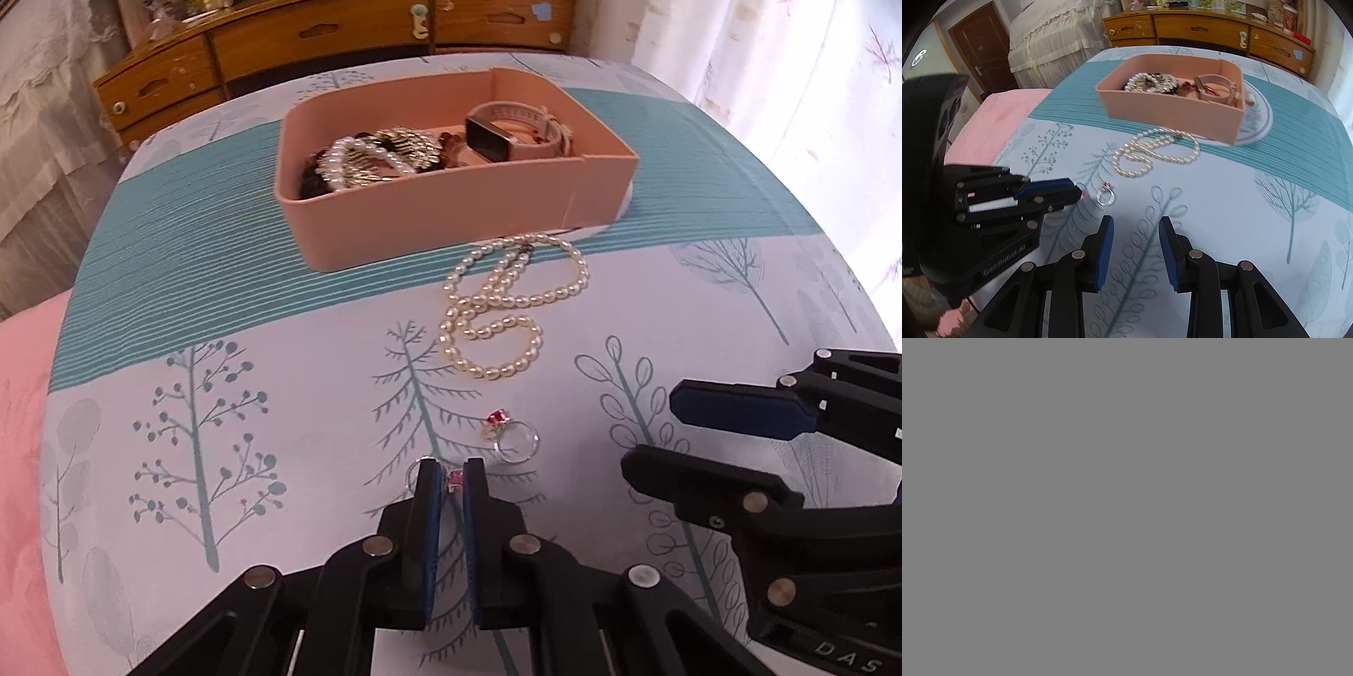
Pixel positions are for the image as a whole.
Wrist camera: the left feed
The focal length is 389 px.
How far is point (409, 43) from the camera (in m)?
0.644
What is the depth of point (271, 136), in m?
0.252
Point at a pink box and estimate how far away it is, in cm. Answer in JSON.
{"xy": [463, 220], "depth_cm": 17.5}
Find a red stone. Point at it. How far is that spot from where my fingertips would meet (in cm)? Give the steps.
Where the fingertips would meet: pixel (452, 466), depth ≈ 13.1 cm
Red stone: pixel (514, 438), depth ≈ 14.5 cm
Forward = object depth - fingertip depth = 14.5 - 13.1 = 1.4 cm
Right of the fingertips ≈ 2.3 cm
Down from the fingertips ≈ -0.7 cm
Distance = sqrt(forward^2 + right^2 + down^2) = sqrt(1.4^2 + 2.3^2 + (-0.7)^2) = 2.8 cm
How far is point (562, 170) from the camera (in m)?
0.161
